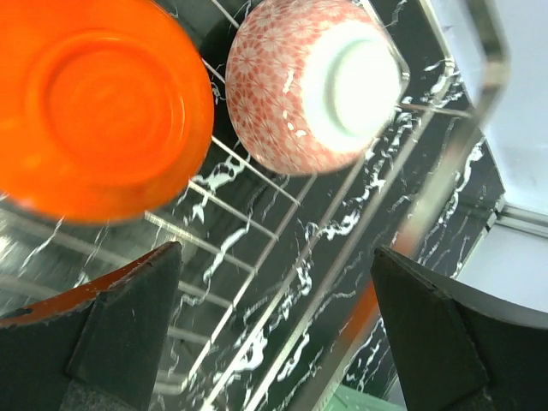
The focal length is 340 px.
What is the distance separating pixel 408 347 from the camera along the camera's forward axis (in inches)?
4.22

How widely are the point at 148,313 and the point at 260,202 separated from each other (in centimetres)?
15.8

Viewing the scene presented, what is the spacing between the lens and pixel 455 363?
7.8 cm

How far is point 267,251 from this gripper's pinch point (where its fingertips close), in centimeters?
13.3

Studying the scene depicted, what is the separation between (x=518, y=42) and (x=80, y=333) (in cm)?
38.6

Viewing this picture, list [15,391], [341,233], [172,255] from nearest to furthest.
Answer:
[15,391], [172,255], [341,233]

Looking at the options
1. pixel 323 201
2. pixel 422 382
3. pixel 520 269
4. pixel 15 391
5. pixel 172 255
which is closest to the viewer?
pixel 15 391

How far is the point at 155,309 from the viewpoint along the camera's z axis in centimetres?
12.1

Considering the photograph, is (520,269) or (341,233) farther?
(520,269)

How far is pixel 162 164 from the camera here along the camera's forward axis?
0.13 metres

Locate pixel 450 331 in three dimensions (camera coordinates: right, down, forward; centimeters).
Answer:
(4.2, 3.0, 8.0)

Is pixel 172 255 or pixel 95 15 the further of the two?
pixel 172 255

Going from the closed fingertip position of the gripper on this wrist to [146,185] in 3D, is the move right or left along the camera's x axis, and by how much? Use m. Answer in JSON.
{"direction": "left", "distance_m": 0.051}

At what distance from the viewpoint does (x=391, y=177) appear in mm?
343

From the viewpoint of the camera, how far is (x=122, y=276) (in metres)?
0.10

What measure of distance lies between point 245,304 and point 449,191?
11.35 inches

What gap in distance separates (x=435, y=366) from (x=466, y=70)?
1.205 ft

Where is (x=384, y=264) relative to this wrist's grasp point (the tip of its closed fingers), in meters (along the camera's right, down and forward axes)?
(0.044, 0.002, -0.017)

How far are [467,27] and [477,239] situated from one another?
300 millimetres

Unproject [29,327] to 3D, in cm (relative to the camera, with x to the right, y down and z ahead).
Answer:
(-4.6, 2.2, 6.2)

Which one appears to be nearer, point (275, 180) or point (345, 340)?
point (345, 340)

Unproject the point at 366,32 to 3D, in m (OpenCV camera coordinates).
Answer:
(0.047, -0.094, 0.177)

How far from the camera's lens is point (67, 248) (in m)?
0.20

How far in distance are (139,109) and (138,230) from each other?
0.381 ft

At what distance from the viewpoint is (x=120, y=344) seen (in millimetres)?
95

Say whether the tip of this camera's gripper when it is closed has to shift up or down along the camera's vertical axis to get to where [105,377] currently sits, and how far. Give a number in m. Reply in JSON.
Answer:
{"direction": "down", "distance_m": 0.025}

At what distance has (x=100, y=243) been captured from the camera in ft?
0.68
